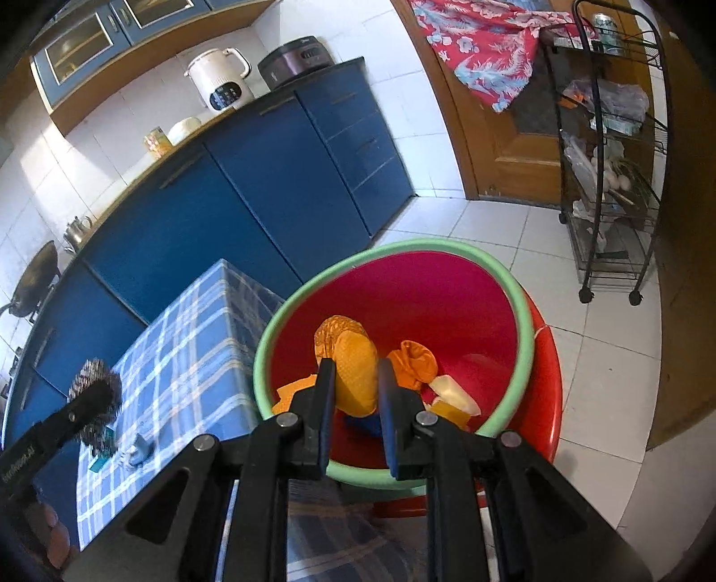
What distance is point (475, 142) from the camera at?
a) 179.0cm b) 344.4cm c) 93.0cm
c) 93.0cm
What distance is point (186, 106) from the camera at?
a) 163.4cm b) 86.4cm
b) 86.4cm
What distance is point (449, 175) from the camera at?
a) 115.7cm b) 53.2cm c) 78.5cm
a) 115.7cm
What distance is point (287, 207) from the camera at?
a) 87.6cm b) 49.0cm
a) 87.6cm
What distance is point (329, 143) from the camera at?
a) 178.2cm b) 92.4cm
b) 92.4cm
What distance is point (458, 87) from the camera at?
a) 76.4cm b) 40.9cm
a) 76.4cm
